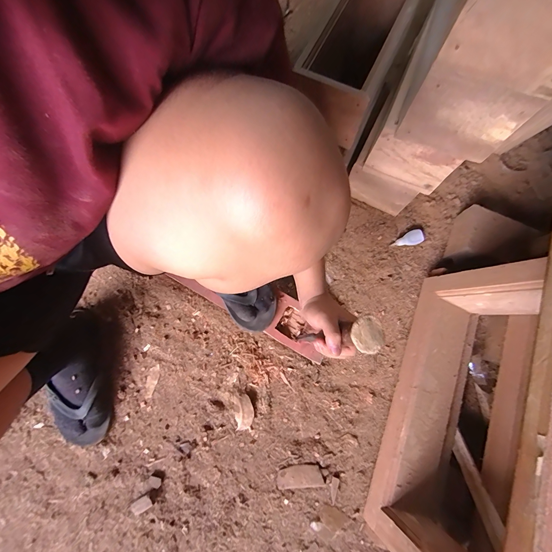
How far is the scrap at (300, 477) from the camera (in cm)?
56.5
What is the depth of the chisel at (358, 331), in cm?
46.5
